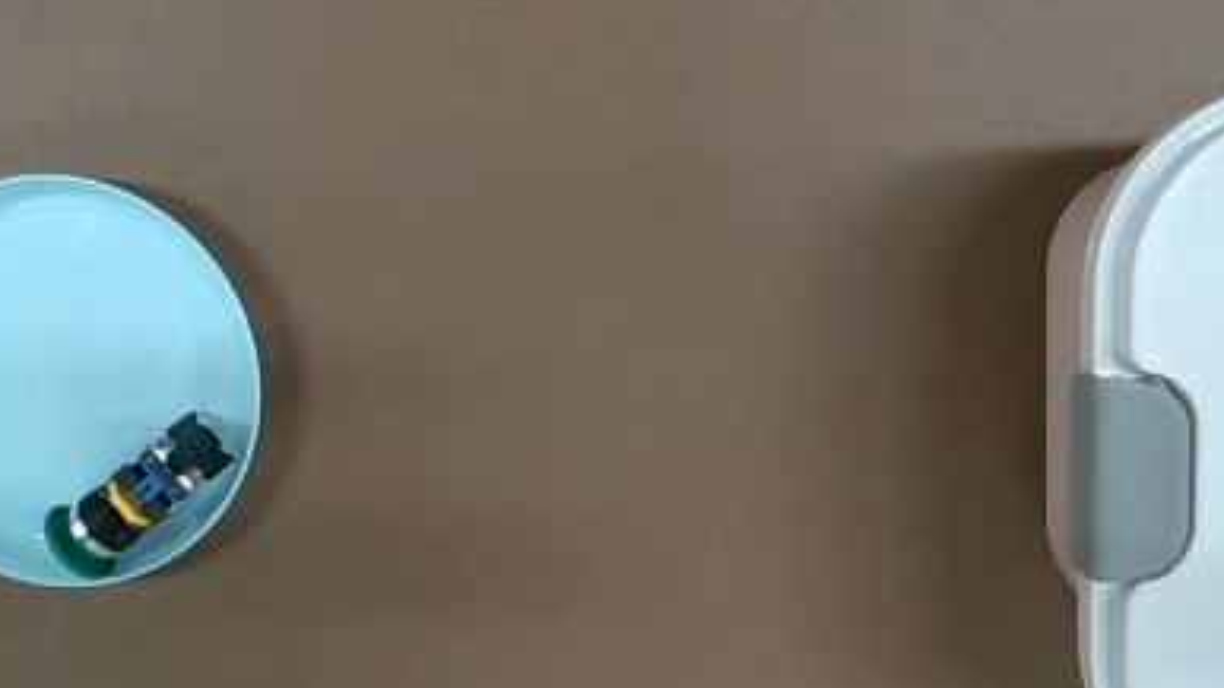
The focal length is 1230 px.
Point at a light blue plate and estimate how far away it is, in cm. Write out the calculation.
Location: (45, 321)
Edges: (58, 175), (58, 584)
Size in pixels = 584 - 175 = 409 px
Actual size ≈ 18.2 cm
Depth = focal length · actual size / size in pixels = 1230 · 18.2 / 409 = 54.7 cm
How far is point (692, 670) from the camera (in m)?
0.56
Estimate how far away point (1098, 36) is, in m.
0.51
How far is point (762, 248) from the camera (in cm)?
53.0
